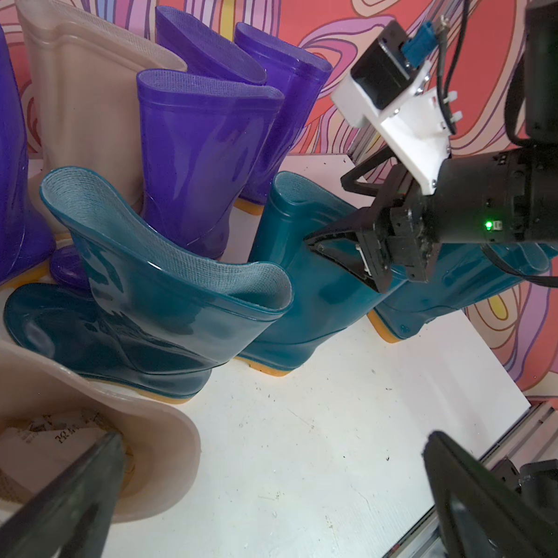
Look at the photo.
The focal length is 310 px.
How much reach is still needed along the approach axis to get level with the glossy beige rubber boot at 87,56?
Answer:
31.1 centimetres
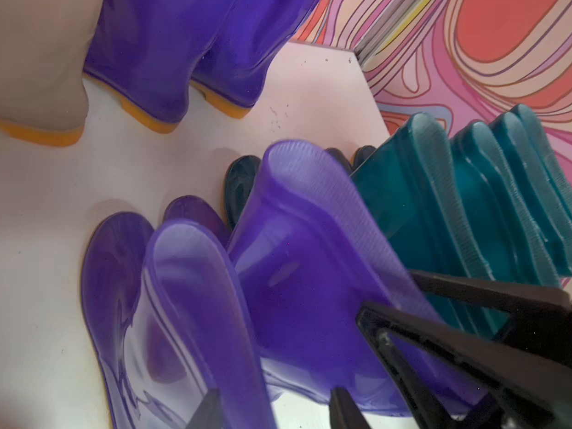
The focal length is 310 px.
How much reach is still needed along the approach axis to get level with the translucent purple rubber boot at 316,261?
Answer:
8.5 centimetres
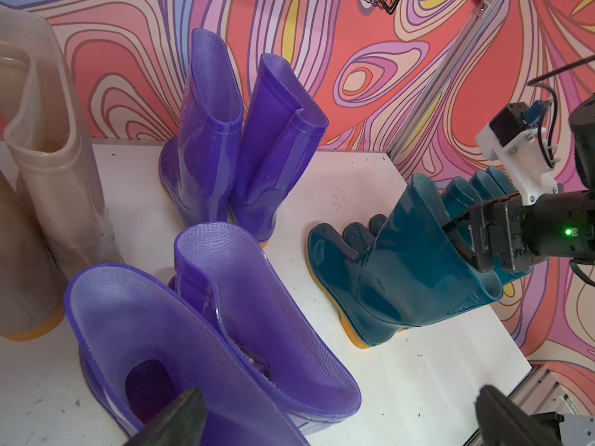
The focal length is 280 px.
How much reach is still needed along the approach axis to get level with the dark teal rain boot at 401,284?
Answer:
26.6 centimetres
